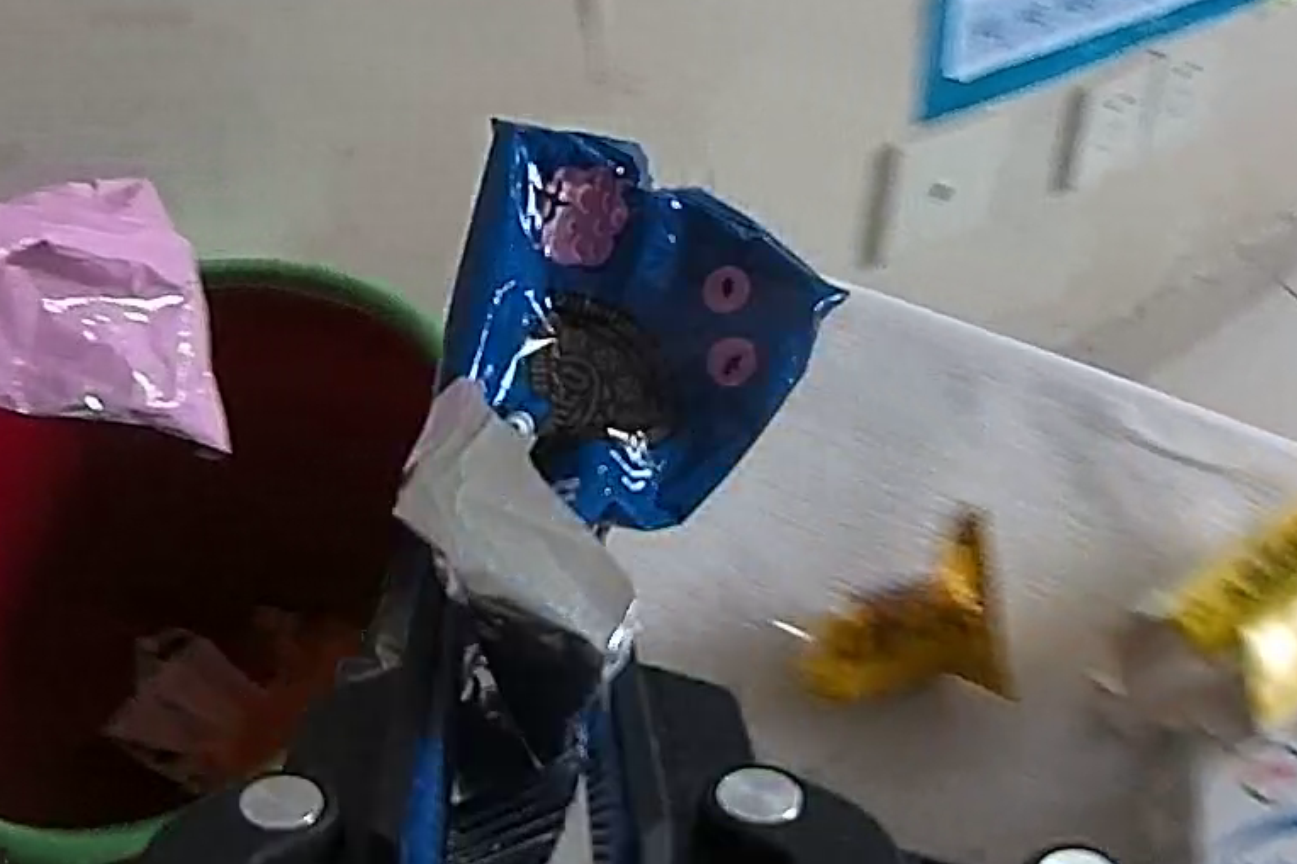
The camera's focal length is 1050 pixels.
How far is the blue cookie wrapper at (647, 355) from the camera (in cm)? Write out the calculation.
Actual span ~ 5.1 cm
Endpoints: (469, 227), (760, 437)
Apparent span = sqrt((760 - 469)**2 + (437 - 227)**2) = 359 px
Distance from the camera = focal length * actual span / apparent span = 1050 * 5.1 / 359 = 14.9 cm
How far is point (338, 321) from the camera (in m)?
0.383
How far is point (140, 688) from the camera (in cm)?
46.5
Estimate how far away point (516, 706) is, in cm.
10.1
